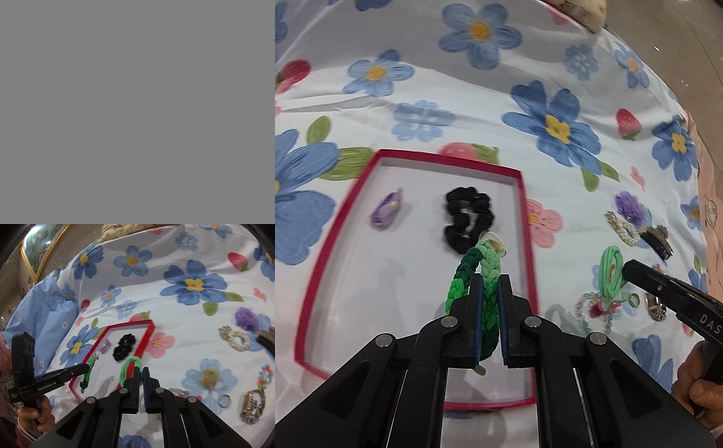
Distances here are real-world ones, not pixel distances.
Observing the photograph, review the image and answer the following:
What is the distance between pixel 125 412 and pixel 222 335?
24.6 centimetres

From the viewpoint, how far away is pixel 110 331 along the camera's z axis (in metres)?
0.42

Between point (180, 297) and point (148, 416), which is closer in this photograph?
point (148, 416)

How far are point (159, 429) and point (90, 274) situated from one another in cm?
70.4

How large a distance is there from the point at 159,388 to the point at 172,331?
208 millimetres

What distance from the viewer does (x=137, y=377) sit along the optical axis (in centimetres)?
9.9

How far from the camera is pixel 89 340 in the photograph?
1.438ft

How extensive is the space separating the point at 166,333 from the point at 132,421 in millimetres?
225

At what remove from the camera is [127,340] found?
0.981 ft

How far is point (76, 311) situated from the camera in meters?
0.67

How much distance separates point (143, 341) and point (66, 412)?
0.30 m

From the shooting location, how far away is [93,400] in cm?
6.6

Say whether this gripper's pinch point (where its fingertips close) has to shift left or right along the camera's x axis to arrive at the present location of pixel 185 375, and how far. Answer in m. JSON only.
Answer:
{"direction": "right", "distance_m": 0.088}

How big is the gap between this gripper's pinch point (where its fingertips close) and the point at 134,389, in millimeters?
46

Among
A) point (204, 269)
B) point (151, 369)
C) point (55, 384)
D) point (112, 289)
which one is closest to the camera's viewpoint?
point (55, 384)

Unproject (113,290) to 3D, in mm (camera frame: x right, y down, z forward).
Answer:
(-144, -279, 515)

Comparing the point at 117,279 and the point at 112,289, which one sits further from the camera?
the point at 112,289

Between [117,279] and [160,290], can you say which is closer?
[160,290]

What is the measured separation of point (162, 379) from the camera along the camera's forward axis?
7.99 inches

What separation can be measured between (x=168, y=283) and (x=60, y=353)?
69.6 centimetres

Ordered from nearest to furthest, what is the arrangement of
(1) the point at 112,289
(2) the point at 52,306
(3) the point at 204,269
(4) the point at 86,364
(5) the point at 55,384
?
1. (5) the point at 55,384
2. (4) the point at 86,364
3. (3) the point at 204,269
4. (1) the point at 112,289
5. (2) the point at 52,306

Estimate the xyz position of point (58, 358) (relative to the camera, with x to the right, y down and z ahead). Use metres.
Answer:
(-0.476, 0.096, 0.482)

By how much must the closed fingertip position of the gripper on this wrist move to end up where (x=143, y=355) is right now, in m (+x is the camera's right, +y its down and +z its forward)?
(0.007, -0.002, 0.135)

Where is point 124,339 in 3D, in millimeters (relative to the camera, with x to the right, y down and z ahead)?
(-48, -8, 322)

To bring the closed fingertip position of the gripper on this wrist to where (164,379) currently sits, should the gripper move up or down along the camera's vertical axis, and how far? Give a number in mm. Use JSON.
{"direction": "down", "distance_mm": 39}

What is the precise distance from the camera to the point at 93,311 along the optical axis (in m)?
0.57

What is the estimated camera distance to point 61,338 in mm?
580
